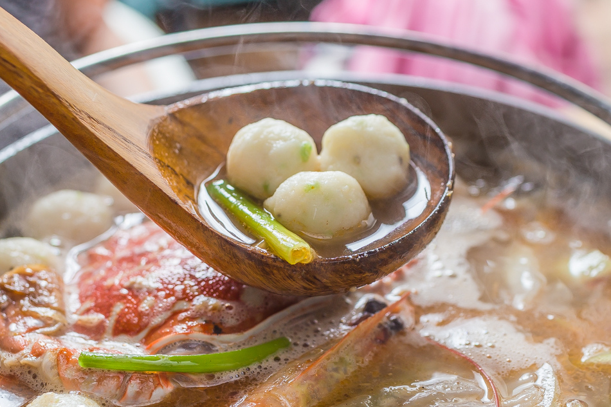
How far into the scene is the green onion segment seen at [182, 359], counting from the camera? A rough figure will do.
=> about 21 cm
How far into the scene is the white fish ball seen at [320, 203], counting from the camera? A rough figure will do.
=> about 21 cm
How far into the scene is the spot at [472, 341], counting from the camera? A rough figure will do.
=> about 23 cm
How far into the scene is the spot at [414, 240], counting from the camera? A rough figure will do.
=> about 21 cm
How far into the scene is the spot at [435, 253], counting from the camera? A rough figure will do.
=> about 26 cm
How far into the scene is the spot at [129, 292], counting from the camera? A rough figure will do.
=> about 23 cm
